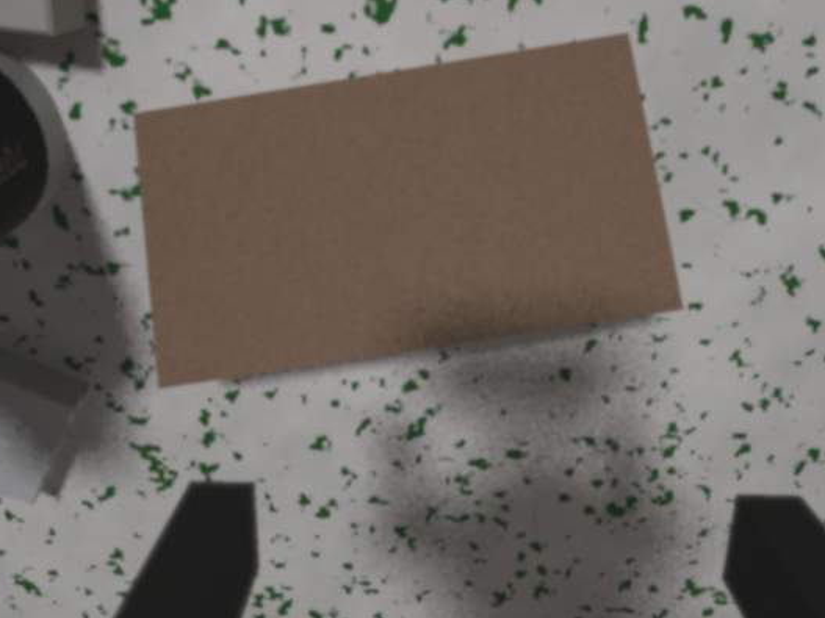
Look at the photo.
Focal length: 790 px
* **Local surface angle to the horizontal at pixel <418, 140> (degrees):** 36
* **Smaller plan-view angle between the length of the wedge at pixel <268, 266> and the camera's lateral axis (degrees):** 9
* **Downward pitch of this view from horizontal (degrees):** 64
